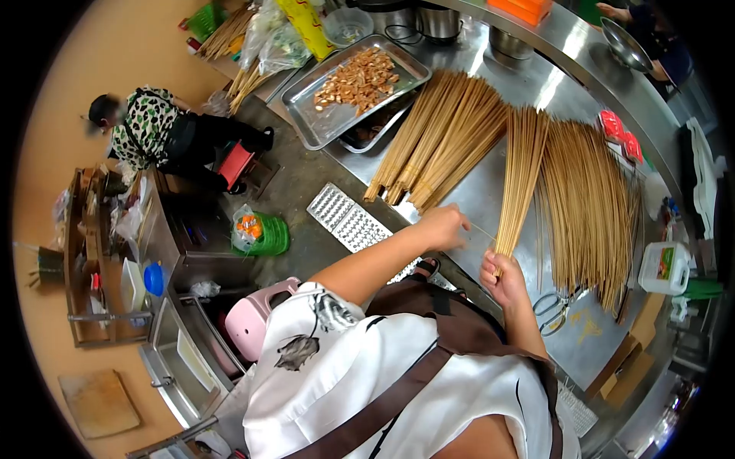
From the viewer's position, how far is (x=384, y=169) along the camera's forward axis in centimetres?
55.3

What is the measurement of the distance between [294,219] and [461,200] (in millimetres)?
1242

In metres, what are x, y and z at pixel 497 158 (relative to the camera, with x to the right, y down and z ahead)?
(0.347, -0.202, 0.567)

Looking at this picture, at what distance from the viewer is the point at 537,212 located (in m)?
0.497

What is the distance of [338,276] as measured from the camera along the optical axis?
35.4 centimetres

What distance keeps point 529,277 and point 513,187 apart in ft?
0.811

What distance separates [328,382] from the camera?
0.156m

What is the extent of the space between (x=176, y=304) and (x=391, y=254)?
43.83 inches

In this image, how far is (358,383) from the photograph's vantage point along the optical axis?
0.544 feet

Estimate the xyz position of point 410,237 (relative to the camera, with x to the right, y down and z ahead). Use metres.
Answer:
(0.060, 0.010, 0.369)

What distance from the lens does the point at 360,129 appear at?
0.613m

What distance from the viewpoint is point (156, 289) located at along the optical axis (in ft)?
2.615

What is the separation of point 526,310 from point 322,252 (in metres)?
1.339

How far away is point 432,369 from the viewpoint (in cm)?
19.6

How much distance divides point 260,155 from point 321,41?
49.59 inches

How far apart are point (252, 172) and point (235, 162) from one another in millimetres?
299

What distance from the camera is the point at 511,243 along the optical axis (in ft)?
1.246

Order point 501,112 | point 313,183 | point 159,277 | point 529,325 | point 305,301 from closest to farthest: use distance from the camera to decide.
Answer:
1. point 305,301
2. point 529,325
3. point 501,112
4. point 159,277
5. point 313,183

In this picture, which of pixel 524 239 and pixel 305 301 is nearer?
pixel 305 301

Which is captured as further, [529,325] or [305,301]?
[529,325]

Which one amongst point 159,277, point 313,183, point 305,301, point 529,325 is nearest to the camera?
point 305,301

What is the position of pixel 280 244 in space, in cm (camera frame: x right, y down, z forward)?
(-57.3, 8.2, 139.6)

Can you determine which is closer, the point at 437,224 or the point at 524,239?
the point at 437,224
